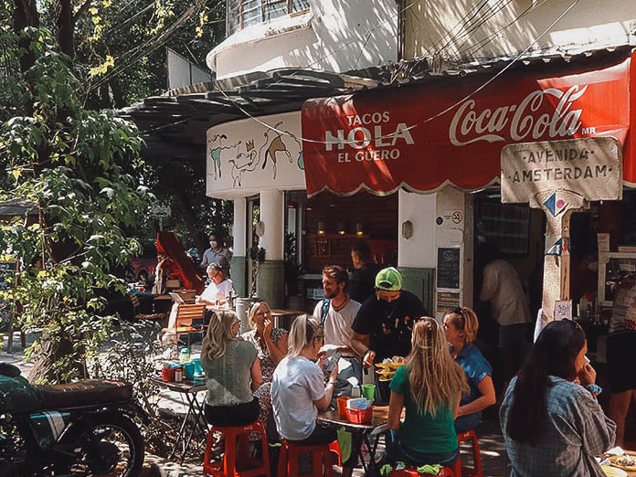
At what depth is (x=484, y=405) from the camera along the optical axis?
5.80 m

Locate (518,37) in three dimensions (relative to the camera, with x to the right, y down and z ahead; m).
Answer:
(2.23, -2.22, 9.09)

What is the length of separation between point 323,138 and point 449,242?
2037mm

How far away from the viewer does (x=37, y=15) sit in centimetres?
806

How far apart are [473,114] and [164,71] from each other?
50.6 feet

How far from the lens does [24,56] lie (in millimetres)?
7317

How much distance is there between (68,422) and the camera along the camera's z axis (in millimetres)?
6007

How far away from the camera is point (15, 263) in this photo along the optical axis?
689cm

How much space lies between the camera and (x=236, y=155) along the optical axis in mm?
12713

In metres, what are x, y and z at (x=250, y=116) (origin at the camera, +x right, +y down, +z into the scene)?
(-0.90, -1.63, 10.93)

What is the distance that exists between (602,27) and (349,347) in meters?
4.12

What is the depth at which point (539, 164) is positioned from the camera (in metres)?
5.46

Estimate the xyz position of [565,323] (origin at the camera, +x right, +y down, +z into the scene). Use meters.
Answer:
(1.13, 0.39, 3.68)

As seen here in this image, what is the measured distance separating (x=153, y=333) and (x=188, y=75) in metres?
7.12

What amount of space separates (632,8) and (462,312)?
13.0 feet

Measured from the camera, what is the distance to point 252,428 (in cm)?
642

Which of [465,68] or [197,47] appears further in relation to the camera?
[197,47]

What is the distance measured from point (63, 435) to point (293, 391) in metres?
1.77

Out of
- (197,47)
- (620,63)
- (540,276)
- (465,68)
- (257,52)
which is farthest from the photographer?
(197,47)

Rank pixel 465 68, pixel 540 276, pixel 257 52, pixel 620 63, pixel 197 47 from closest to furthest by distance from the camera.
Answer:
pixel 620 63, pixel 465 68, pixel 540 276, pixel 257 52, pixel 197 47

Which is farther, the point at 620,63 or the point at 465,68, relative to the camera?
the point at 465,68

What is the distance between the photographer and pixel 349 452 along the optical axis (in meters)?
5.83

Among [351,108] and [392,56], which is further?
[392,56]
